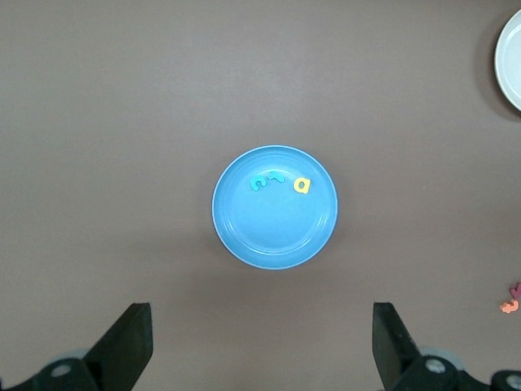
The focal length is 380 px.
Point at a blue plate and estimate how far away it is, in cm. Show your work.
Position in the image: (274, 201)
Edges: (212, 207), (336, 207)
Span in the image = 336 - 212 = 124 px
Actual span: about 19.7 cm
Depth = focal length * actual span / span in the image = 380 * 19.7 / 124 = 60.4 cm
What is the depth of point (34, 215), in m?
0.596
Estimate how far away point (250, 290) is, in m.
0.633
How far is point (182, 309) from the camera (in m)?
0.625
